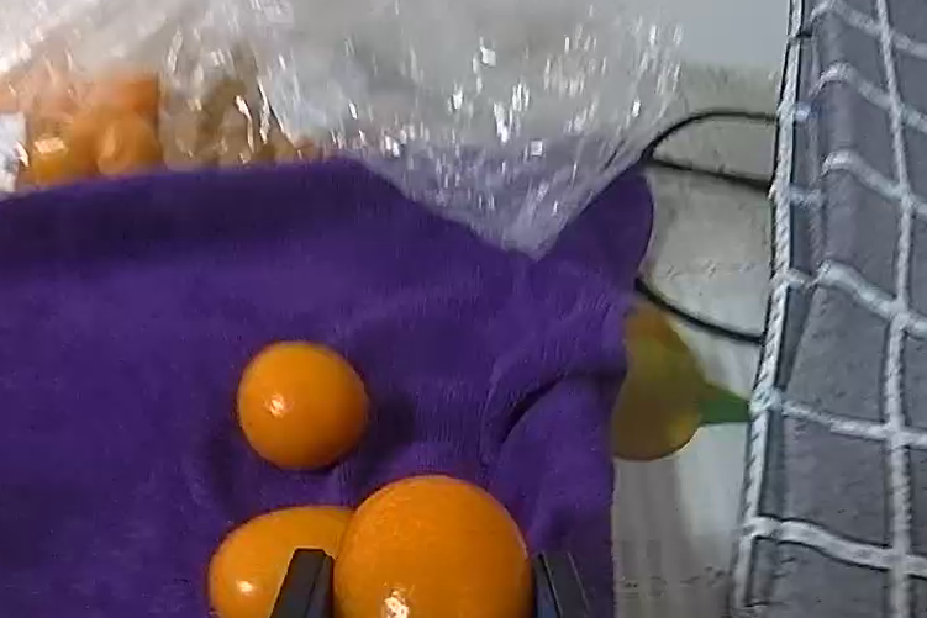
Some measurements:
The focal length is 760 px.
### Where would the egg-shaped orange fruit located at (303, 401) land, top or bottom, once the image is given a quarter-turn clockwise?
Top.

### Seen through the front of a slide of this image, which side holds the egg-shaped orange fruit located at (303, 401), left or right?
Left.

